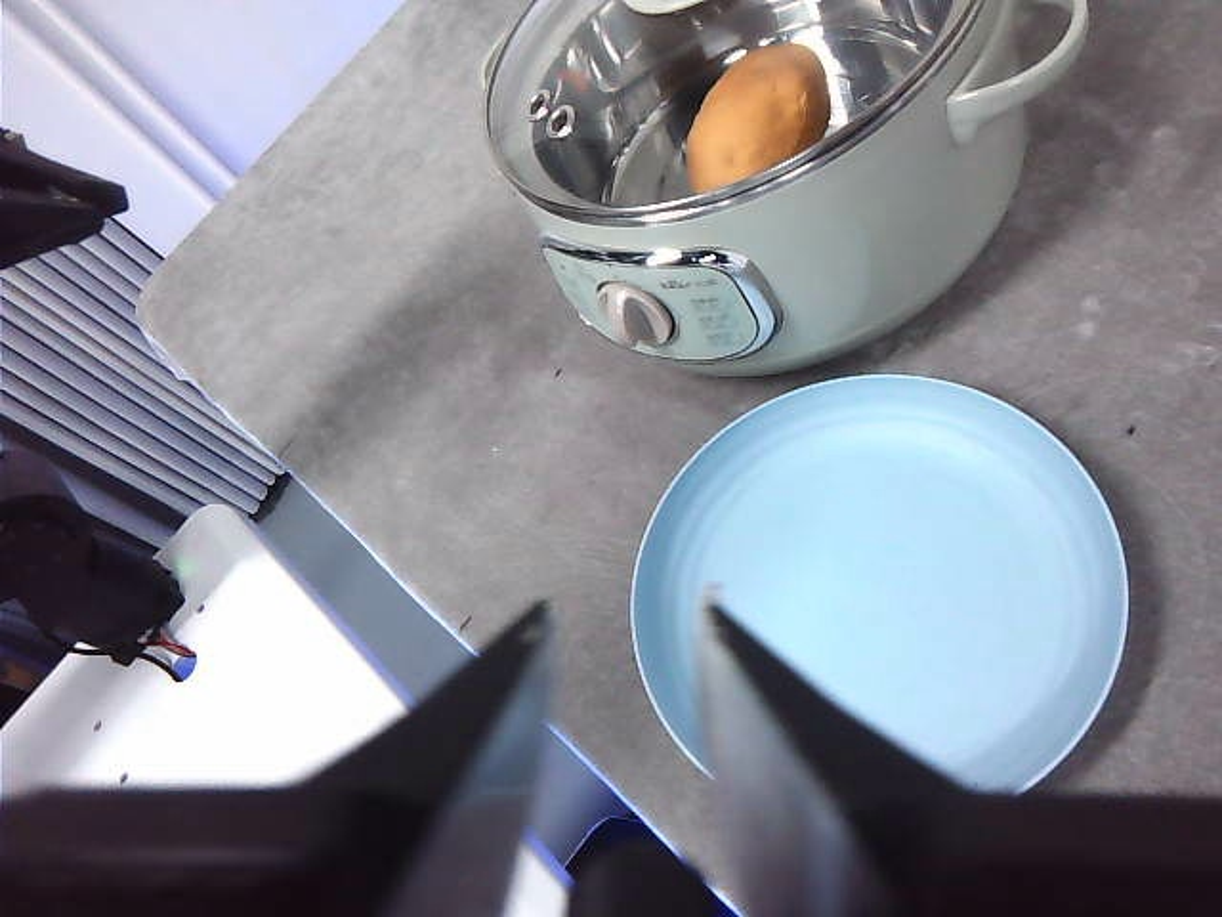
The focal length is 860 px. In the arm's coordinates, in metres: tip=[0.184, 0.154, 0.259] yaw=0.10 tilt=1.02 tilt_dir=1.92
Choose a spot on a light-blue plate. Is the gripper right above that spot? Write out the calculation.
Light-blue plate: at (877, 574)
Going straight down, the gripper lands at: (862, 878)
Gap right in the image: about 0.026 m
Gap up in the image: about 0.117 m
Image right, in the arm's axes = (cos(yaw), sin(yaw)) = (cos(0.10), sin(0.10)) = (0.995, 0.100)
Image up, in the arm's axes = (-sin(yaw), cos(yaw)) = (-0.100, 0.995)
Move = gap right * image right + gap up * image up = 0.026 * (0.995, 0.100) + 0.117 * (-0.100, 0.995) = (0.014, 0.119) m
Target = tip + move = (0.184, 0.154) + (0.014, 0.119) = (0.198, 0.273) m
Length of the move = sqrt(0.014^2 + 0.119^2) = 0.120 m
Lined up (within 0.02 m)? 0.120 >= 0.02, so no
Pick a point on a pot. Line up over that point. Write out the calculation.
Pot: at (802, 230)
Going straight down, the gripper lands at: (862, 878)
Gap right in the image: about 0.027 m (measured parallel to the ground, though from here the point appears left of the landing spot)
Gap up in the image: about 0.218 m
Image right, in the arm's axes = (cos(yaw), sin(yaw)) = (cos(0.10), sin(0.10)) = (0.995, 0.100)
Image up, in the arm's axes = (-sin(yaw), cos(yaw)) = (-0.100, 0.995)
Move = gap right * image right + gap up * image up = 0.027 * (0.995, 0.100) + 0.218 * (-0.100, 0.995) = (0.005, 0.220) m
Target = tip + move = (0.184, 0.154) + (0.005, 0.220) = (0.189, 0.374) m
Length of the move = sqrt(0.005^2 + 0.220^2) = 0.220 m
Lined up before the move (within 0.02 m)? 0.220 >= 0.02, so no
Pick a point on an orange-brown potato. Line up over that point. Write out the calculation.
Orange-brown potato: at (758, 115)
Going straight down, the gripper lands at: (862, 878)
Gap right in the image: about 0.015 m (measured parallel to the ground, though from here the point appears left of the landing spot)
Gap up in the image: about 0.305 m
Image right, in the arm's axes = (cos(yaw), sin(yaw)) = (cos(0.10), sin(0.10)) = (0.995, 0.100)
Image up, in the arm's axes = (-sin(yaw), cos(yaw)) = (-0.100, 0.995)
Move = gap right * image right + gap up * image up = 0.015 * (0.995, 0.100) + 0.305 * (-0.100, 0.995) = (-0.016, 0.305) m
Target = tip + move = (0.184, 0.154) + (-0.016, 0.305) = (0.168, 0.459) m
Length of the move = sqrt((-0.016)^2 + 0.305^2) = 0.305 m
Lined up before the move (within 0.02 m)? 0.305 >= 0.02, so no
